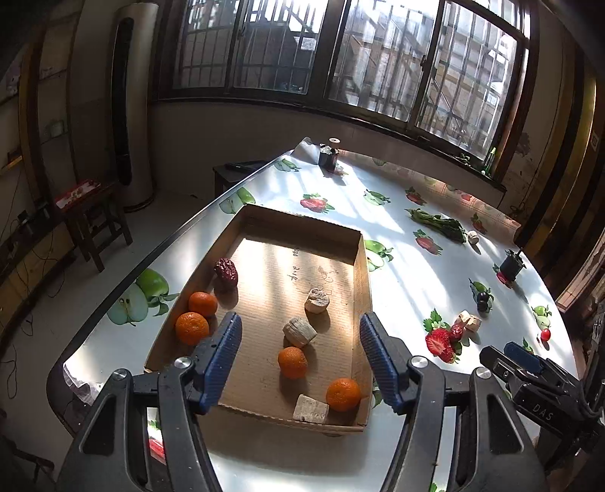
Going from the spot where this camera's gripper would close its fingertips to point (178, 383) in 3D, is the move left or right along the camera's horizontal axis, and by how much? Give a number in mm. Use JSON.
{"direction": "left", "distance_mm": 41}

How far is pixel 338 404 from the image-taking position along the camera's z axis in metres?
0.179

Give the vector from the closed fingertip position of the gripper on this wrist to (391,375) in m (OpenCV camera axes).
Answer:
(0.033, 0.009, -0.059)

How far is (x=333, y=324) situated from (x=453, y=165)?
1351 millimetres

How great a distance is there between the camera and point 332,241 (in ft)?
1.265

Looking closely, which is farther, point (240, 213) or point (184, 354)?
point (240, 213)

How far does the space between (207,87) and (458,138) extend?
69.75 inches

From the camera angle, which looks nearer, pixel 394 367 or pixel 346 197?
pixel 394 367

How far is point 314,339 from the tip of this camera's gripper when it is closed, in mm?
137

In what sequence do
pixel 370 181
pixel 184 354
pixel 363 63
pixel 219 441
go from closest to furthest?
pixel 219 441 < pixel 184 354 < pixel 370 181 < pixel 363 63

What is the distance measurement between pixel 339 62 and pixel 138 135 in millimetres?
1495

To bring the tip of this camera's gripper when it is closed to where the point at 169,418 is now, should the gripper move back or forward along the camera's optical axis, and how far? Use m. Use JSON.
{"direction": "back", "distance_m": 0.085}

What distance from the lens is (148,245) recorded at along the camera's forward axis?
1301 millimetres

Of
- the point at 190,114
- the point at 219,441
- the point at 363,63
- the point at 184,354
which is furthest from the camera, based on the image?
the point at 190,114

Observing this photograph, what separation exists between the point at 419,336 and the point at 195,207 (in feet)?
5.943

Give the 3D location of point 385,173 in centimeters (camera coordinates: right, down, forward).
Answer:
(27.5, -26.7, 69.8)

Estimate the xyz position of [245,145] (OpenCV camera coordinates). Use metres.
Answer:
(-0.372, -0.733, 1.411)

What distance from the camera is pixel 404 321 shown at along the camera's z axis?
0.968ft

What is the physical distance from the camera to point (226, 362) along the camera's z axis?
8.8 centimetres

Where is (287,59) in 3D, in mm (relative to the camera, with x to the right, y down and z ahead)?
(-97, -1334, 1170)

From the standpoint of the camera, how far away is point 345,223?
1.493 ft

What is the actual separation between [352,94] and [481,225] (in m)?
1.088

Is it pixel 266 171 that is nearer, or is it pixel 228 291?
pixel 228 291

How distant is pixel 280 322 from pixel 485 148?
1663 millimetres

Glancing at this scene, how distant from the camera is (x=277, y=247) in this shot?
0.359 m

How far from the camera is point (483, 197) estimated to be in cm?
112.9

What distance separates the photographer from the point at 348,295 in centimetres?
31.3
